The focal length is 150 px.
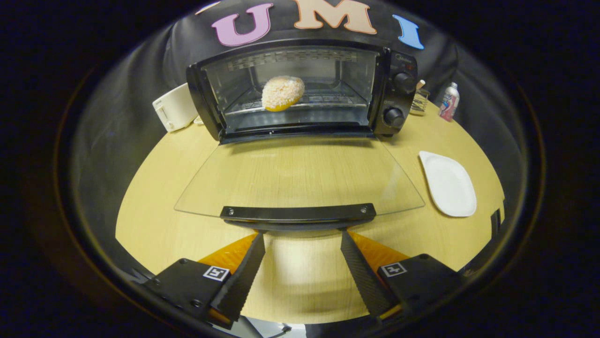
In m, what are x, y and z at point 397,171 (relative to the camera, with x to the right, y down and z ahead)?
(0.149, -0.007, 0.212)

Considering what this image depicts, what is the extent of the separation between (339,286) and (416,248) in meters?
0.105

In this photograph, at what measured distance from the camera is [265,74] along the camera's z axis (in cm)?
30.8

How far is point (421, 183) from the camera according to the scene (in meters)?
0.194

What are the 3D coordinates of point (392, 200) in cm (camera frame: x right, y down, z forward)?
(11.6, 3.8, 17.6)

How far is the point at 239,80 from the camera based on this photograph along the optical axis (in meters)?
0.246

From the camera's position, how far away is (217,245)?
0.464 feet

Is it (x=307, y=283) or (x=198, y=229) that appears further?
(x=198, y=229)

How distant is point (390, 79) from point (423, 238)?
248mm

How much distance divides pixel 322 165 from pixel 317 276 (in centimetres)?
16.5

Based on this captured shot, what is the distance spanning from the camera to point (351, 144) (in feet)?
0.835

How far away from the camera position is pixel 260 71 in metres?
0.296

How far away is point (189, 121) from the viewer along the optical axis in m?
0.363

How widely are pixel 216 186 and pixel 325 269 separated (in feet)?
0.622

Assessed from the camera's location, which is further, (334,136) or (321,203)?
(334,136)

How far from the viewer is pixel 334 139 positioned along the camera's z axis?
0.861 ft
